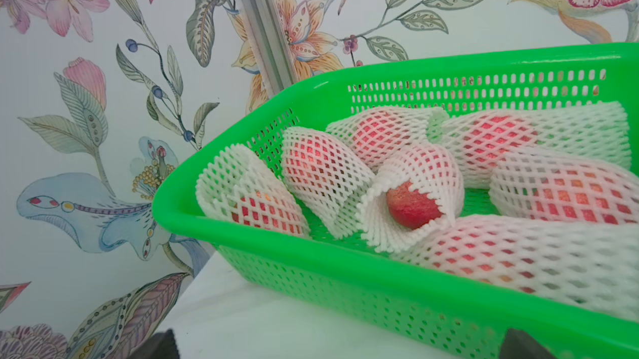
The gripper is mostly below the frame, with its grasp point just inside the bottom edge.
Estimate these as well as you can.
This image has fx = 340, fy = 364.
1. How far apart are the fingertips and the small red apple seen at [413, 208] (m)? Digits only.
0.123
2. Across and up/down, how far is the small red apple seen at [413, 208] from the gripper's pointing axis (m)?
0.045 to the right / 0.031 down
